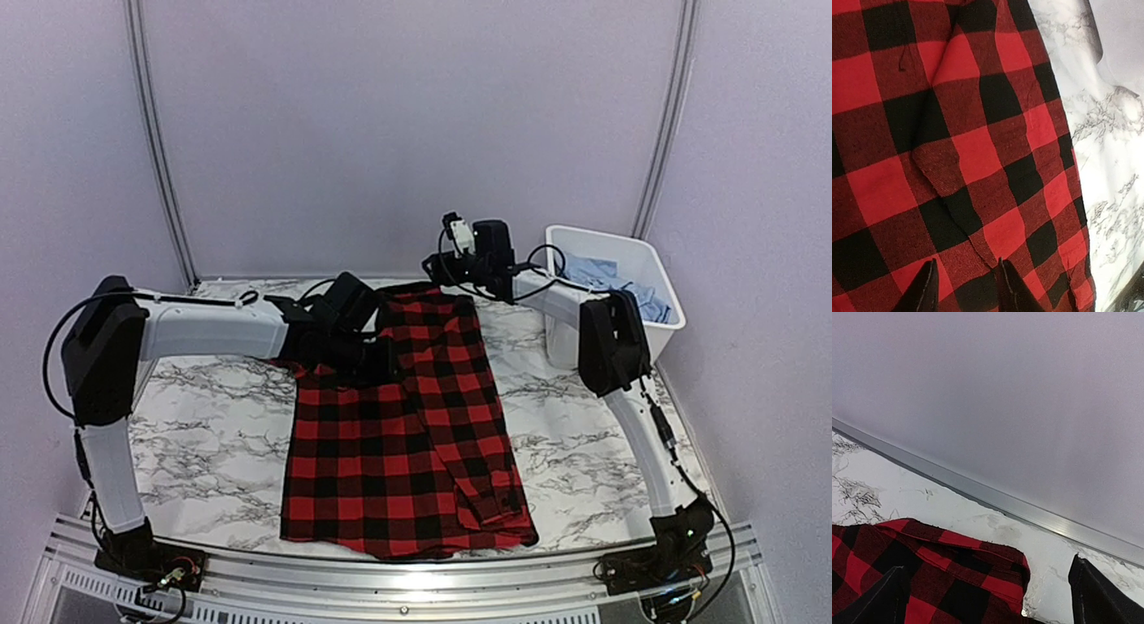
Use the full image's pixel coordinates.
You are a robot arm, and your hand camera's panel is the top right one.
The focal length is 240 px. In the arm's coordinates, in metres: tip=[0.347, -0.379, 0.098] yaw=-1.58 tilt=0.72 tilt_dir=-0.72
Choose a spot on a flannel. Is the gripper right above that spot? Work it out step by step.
Flannel: pixel (876, 114)
Where the gripper would land: (912, 230)
Offset right in the image ≈ -0.026 m
Offset up in the image ≈ 0.084 m
Image right, in the arm's axes = (cos(yaw), sin(yaw)) = (cos(-1.58), sin(-1.58)) = (-0.009, -1.000)
Image up, in the arm's axes = (-sin(yaw), cos(yaw)) = (1.000, -0.009)
Move = offset right · image right + offset up · image up = -0.026 · (-0.009, -1.000) + 0.084 · (1.000, -0.009) = (0.084, 0.025) m
New position = tip + move = (0.347, -0.379) + (0.084, 0.025) = (0.431, -0.354) m
Distance to move = √(0.084² + 0.025²) = 0.088 m
Lined up (within 0.02 m)? 0.088 ≥ 0.02, so no
